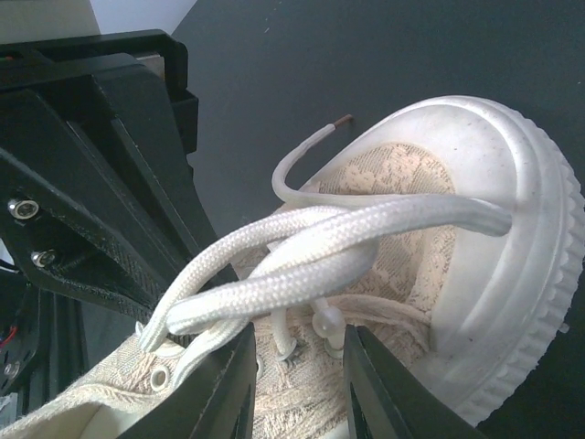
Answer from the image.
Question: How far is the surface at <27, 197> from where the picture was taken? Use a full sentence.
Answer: The range from the camera to the surface at <27, 197> is 8.6 cm.

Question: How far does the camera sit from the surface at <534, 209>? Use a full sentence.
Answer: From where the picture was taken, the surface at <534, 209> is about 9.0 cm away.

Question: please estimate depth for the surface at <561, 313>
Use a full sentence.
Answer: In camera coordinates, the surface at <561, 313> has a depth of 10.2 cm.

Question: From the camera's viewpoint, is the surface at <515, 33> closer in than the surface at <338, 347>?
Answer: No

